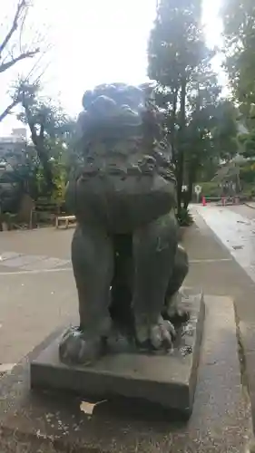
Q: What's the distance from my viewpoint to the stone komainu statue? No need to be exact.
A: 2.2 m
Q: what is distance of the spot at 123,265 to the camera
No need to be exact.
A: 2.3 m
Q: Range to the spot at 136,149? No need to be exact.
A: 2.2 m
